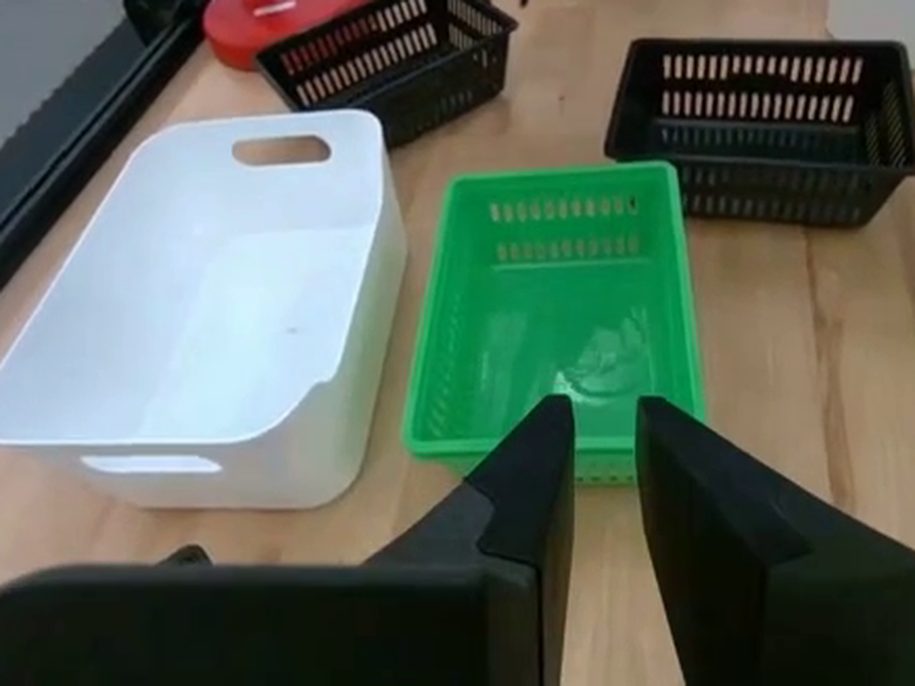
In the photo, the black basket at (776, 118) is found to the right of the gripper.
To bring the jaws onto the black basket at (776, 118) vertically in the wrist view, the gripper should travel three centimetres up.
The left/right gap between the gripper fingers and the white basket at (186, 379) measures twenty centimetres left.
